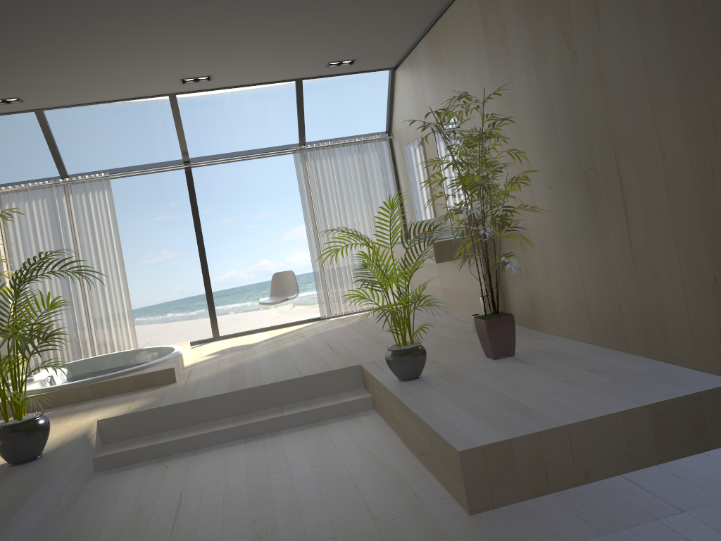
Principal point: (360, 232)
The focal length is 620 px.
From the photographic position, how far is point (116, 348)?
274 inches

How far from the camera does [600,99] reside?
346cm

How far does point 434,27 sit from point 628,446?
164 inches

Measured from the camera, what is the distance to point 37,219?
687 centimetres

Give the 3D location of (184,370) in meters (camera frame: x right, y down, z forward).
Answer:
(-1.58, 1.23, 5.61)

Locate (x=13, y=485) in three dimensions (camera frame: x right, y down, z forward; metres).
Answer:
(-1.72, 1.25, 3.08)

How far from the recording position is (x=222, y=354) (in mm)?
6141

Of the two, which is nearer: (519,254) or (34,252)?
(519,254)

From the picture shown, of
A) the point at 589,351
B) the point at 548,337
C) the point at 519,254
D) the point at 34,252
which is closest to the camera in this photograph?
the point at 589,351

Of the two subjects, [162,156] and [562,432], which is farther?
[162,156]

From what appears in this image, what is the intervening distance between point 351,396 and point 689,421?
2232 millimetres

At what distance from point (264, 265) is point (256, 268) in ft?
0.75

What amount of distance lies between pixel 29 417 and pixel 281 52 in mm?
3795

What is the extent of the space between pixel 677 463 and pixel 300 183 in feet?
17.8

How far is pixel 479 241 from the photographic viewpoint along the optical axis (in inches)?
204

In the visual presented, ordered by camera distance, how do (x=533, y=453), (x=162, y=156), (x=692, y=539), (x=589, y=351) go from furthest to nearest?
(x=162, y=156)
(x=589, y=351)
(x=533, y=453)
(x=692, y=539)

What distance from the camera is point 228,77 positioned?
6405 mm

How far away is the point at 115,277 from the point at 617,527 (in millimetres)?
6029

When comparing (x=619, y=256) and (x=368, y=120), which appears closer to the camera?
(x=619, y=256)

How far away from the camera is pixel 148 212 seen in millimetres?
16809

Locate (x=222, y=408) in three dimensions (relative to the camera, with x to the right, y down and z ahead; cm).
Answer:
(-96, 123, 435)

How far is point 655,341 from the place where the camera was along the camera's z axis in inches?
132

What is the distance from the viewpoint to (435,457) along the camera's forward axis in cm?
290
